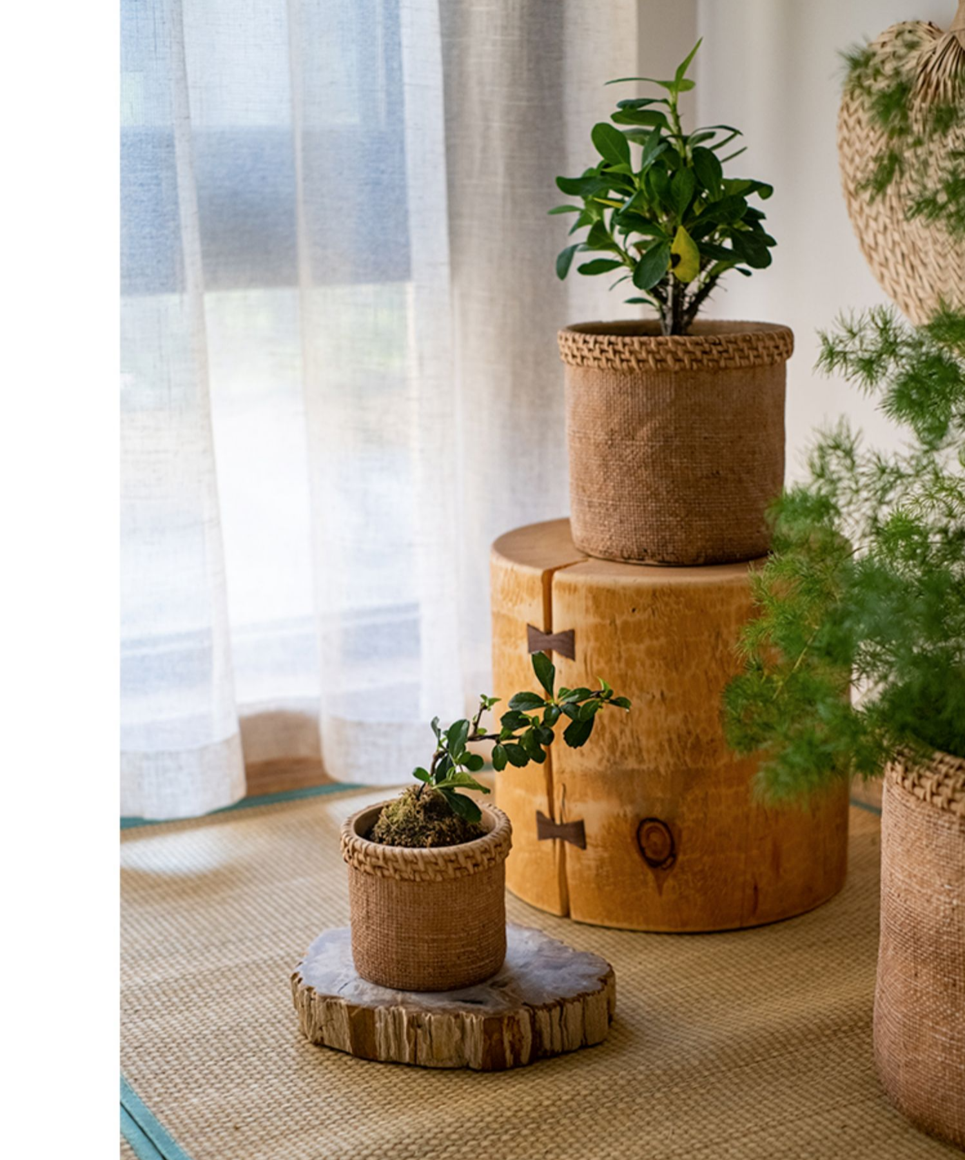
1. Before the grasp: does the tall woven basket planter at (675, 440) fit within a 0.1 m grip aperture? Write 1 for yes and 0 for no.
0
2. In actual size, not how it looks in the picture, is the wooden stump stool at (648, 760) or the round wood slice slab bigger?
The wooden stump stool.
